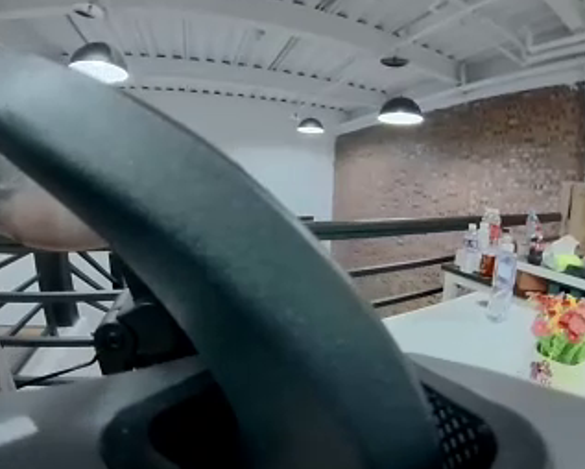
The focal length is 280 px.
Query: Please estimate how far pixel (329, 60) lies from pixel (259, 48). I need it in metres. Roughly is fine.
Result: 1.0 m
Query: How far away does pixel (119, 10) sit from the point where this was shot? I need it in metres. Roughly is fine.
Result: 1.9 m
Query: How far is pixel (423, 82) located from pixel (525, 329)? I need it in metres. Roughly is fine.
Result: 4.7 m
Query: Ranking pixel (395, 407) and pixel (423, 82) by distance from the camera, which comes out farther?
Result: Pixel (423, 82)
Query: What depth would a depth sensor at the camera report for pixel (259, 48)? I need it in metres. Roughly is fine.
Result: 3.4 m
